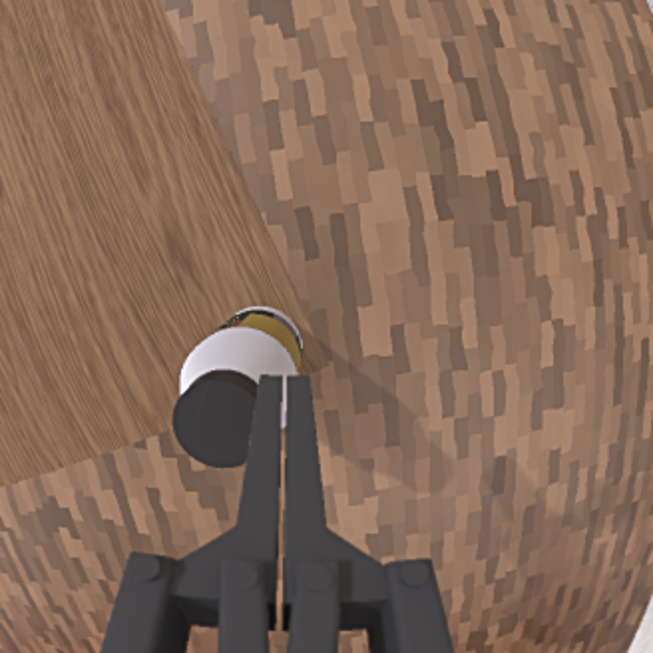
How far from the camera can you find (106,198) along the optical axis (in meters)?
0.227

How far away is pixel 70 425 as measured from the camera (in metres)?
0.250

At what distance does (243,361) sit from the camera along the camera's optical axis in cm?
14.8

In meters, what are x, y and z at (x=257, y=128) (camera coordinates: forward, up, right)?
(0.224, 0.110, -0.037)

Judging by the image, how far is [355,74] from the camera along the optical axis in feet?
0.725

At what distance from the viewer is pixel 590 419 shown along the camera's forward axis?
0.262 metres

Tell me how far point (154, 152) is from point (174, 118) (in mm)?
23

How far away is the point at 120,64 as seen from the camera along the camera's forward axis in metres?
0.213

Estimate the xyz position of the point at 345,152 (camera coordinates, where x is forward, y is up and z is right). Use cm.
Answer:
(22.9, 9.6, 1.2)

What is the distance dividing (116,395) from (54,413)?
0.172 feet

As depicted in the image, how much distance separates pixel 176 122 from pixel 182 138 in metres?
0.011

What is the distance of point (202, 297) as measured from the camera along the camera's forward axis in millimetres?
239

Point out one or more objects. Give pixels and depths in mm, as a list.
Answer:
- bottle (227, 393): 129 mm

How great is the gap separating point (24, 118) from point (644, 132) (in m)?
0.424

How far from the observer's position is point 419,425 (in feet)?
0.842
